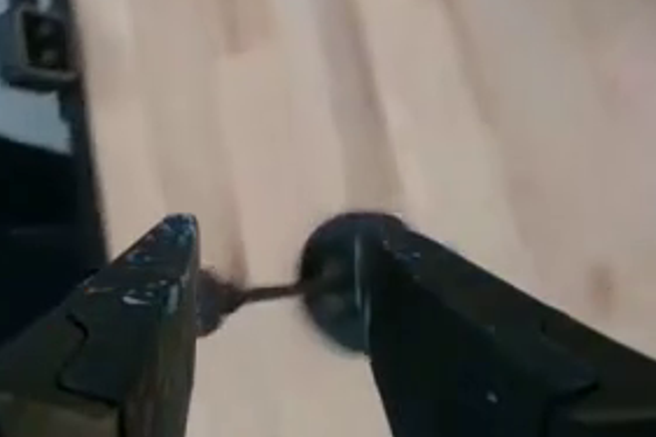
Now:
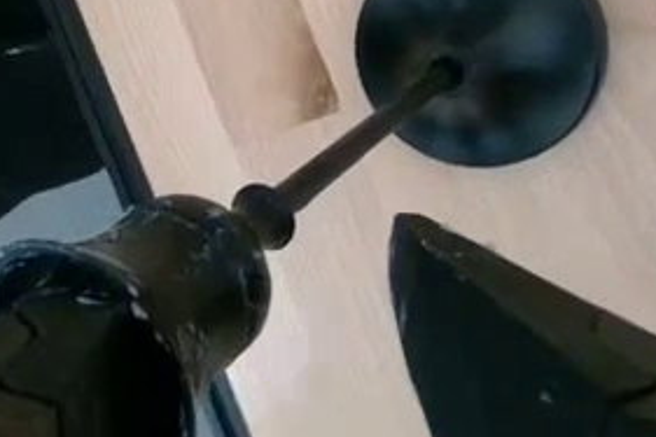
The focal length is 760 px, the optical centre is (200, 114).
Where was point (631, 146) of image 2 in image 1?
hidden
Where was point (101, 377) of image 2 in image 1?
on the gripper
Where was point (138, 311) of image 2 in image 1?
on the gripper
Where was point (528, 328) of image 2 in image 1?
on the gripper
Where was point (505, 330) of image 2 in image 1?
on the gripper
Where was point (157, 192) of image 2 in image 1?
hidden
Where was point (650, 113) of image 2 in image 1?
hidden
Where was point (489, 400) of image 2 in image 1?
on the gripper
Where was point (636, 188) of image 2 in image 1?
hidden
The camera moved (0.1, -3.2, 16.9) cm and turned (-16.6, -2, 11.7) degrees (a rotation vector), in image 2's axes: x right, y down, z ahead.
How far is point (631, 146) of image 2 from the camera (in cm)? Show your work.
In image 1: hidden, so can't triangulate
Estimated depth ~ 19.9 cm
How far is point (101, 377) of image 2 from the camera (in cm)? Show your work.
In image 1: it moves with the camera, so can't triangulate
Estimated depth ~ 7.0 cm
